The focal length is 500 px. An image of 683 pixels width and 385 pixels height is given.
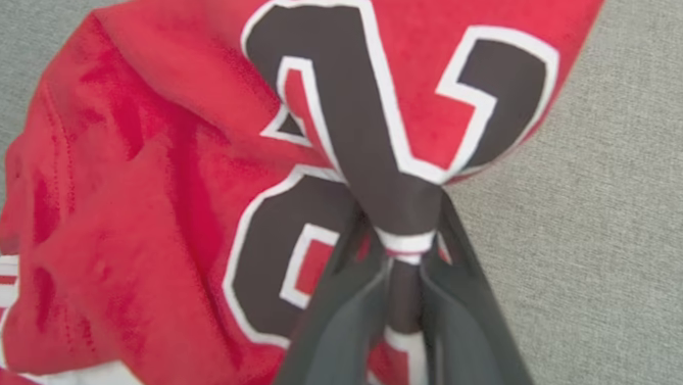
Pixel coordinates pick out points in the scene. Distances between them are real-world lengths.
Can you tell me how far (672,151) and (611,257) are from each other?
0.223ft

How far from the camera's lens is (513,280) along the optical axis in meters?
0.21

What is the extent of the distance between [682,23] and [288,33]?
0.871 ft

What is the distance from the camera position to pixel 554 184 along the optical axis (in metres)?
0.23

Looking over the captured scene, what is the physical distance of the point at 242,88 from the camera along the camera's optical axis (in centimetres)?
12.3

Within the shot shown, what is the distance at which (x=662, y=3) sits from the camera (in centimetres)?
26.5

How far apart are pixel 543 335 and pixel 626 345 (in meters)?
0.04

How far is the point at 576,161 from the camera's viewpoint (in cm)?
23.1

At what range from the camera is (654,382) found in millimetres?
204

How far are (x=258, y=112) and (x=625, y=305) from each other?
184 mm

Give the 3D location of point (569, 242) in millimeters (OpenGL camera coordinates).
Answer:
(102, -23, -220)

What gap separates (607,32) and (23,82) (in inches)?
11.84

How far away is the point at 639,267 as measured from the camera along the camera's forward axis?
21.7cm

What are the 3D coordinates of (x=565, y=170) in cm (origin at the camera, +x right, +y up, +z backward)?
(10.6, 1.0, -23.0)

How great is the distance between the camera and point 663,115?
9.46 inches

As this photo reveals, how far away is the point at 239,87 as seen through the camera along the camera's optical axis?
4.88 inches

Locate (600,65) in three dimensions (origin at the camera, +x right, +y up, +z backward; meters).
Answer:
(0.137, 0.066, -0.249)
